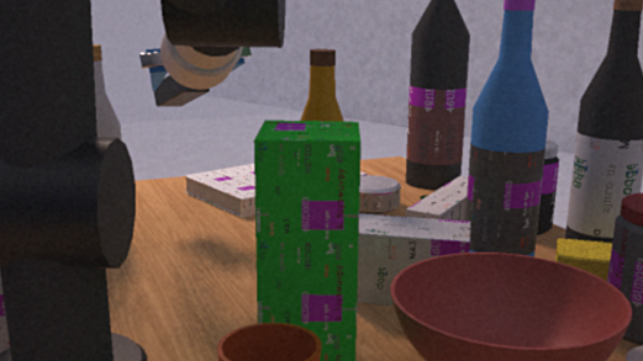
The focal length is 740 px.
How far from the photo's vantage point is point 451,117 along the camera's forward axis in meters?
1.11

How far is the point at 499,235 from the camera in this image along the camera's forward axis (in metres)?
0.75

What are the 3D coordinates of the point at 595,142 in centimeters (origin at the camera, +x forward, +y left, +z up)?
(79.8, -29.8, 4.2)

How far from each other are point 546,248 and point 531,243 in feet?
0.48

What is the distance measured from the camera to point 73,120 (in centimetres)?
48.9

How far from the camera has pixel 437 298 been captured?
66.2 centimetres

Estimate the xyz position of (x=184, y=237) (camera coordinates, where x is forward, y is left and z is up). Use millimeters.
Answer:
(926, 169, -70)

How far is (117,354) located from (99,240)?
0.13 meters

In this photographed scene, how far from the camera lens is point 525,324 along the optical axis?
657 millimetres

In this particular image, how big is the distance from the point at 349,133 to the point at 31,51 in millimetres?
210

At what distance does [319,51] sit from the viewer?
2.771 feet

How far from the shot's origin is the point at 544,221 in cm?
93.2

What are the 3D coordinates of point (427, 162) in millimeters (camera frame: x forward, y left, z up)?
(1133, -163, 28)

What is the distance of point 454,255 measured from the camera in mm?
676

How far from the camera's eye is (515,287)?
0.67m
